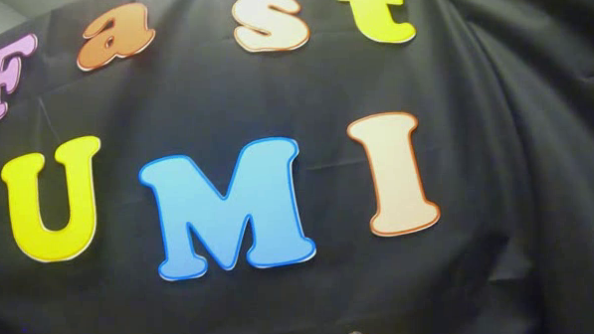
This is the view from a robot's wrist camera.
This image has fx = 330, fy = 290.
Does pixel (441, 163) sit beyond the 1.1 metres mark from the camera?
no
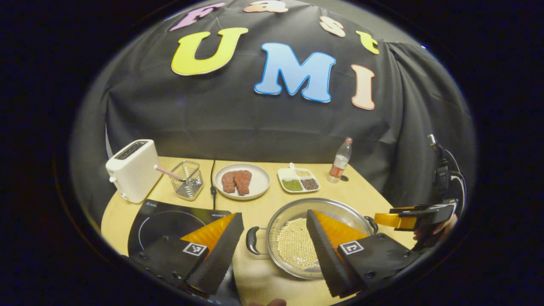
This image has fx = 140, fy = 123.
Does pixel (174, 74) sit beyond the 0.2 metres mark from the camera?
yes
